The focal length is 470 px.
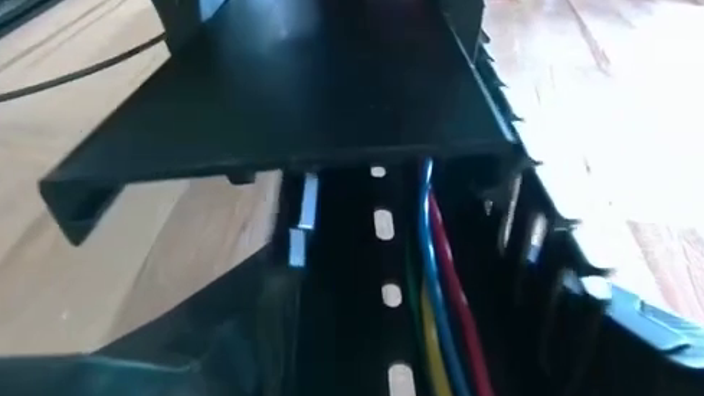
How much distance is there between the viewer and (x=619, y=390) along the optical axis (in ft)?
0.213

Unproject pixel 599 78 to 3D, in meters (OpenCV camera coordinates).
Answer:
(0.155, -0.075, 0.287)

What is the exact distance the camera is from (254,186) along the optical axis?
188 mm

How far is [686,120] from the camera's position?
0.258 m

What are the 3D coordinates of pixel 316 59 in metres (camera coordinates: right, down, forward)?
(-0.007, -0.025, 0.084)

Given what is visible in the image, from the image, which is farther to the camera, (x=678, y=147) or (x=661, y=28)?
(x=661, y=28)

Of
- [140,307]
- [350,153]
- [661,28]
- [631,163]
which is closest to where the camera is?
[350,153]

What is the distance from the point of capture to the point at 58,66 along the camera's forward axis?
243 mm

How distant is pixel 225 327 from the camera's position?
65 mm

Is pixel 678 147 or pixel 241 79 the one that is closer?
pixel 241 79

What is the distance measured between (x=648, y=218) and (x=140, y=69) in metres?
0.255

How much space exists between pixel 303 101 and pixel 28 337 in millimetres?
116

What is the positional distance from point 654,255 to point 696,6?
0.368m

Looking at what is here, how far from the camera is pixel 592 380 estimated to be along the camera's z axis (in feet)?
0.233

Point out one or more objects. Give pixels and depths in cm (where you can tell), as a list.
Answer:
- flat black cover (301, 69): 8.1 cm
- long black slotted duct (380, 284)

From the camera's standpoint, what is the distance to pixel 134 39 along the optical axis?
0.272 m

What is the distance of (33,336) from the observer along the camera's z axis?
0.438ft
